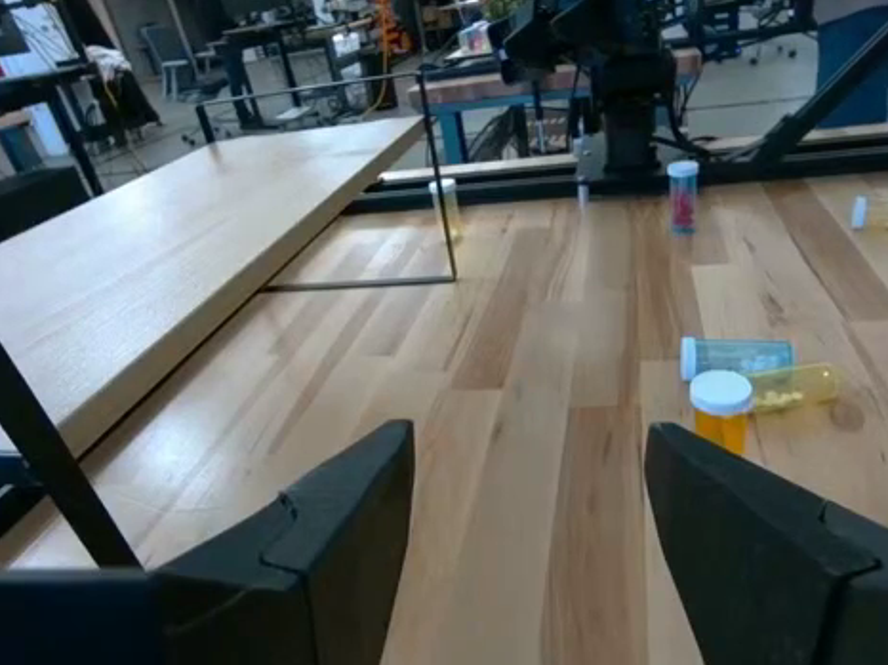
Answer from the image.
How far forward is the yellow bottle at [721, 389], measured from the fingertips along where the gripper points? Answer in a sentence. In the pointing direction, the distance still to close between the jaws and the yellow bottle at [721, 389] is 15.3 cm.
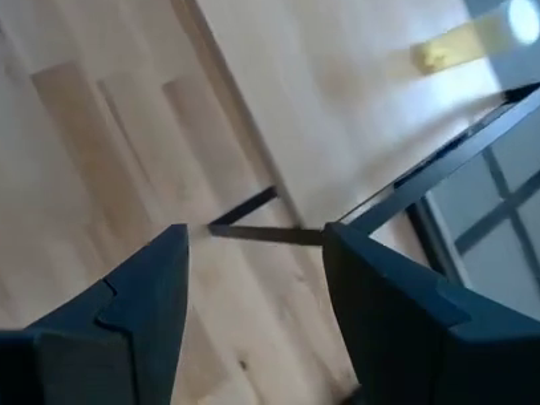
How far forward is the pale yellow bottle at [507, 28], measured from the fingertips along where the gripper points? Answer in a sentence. In the pointing direction, the distance still to close between the jaws and the pale yellow bottle at [507, 28] is 14.0 cm.
